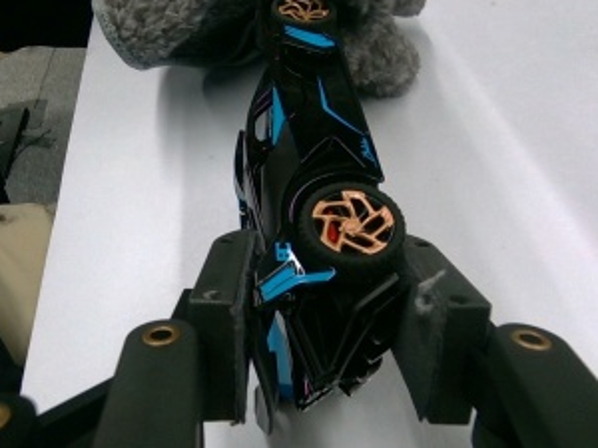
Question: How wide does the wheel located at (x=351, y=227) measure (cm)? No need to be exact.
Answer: The wheel located at (x=351, y=227): about 2 centimeters.

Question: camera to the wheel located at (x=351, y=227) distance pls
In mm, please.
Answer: Roughly 77 millimeters.

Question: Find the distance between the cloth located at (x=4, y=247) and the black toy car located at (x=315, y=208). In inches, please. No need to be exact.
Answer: It comes to 11 inches.

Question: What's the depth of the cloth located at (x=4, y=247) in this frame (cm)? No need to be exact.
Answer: It's roughly 28 centimeters from the lens.

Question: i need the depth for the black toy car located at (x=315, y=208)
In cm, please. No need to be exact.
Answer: About 8 centimeters from the camera.

